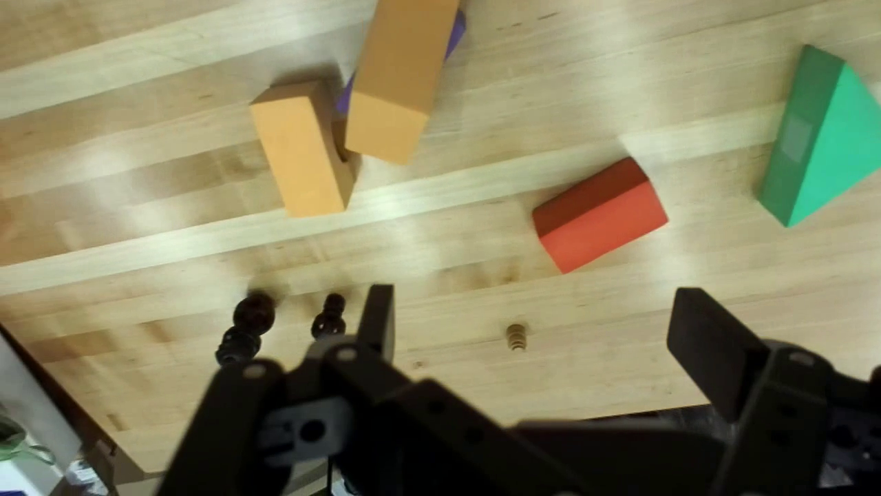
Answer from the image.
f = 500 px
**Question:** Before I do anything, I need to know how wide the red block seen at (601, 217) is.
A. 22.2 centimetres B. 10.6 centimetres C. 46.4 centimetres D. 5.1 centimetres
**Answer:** D.

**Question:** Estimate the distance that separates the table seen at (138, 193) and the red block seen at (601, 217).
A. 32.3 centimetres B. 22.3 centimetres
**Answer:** A.

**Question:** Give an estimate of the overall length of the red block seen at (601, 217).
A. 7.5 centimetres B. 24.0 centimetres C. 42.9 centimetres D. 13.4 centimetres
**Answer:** A.

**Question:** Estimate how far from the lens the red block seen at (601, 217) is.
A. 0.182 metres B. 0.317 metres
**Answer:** B.

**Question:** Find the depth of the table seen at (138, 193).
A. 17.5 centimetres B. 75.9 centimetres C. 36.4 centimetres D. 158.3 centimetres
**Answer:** C.

